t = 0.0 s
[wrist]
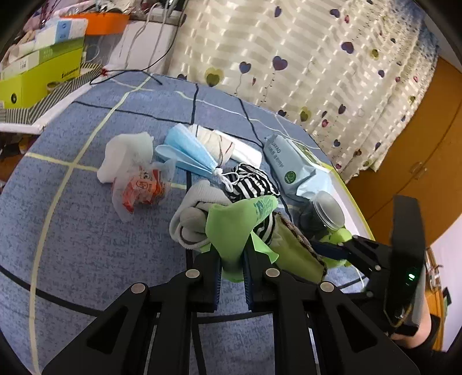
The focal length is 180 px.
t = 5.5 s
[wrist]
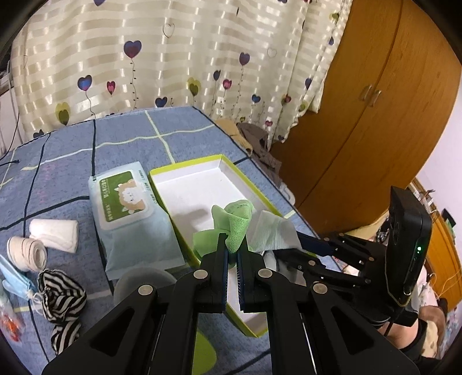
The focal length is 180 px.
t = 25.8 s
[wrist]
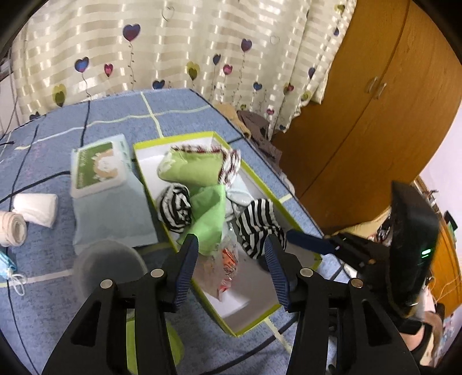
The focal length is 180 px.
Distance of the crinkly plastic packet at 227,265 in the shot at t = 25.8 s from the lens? 163 millimeters
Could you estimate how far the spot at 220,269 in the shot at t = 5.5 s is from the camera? 81 millimeters
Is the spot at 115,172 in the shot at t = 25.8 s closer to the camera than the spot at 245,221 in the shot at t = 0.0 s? no
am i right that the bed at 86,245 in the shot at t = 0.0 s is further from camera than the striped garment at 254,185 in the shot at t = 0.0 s no
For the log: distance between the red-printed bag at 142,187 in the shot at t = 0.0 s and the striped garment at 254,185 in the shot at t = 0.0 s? 137 millimeters
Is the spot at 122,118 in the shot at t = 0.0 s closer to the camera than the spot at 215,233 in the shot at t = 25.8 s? no
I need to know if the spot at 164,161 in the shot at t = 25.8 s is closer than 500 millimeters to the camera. yes
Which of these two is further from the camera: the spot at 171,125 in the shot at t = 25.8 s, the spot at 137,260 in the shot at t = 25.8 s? the spot at 171,125 in the shot at t = 25.8 s
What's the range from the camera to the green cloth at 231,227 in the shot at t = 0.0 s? 100 millimeters
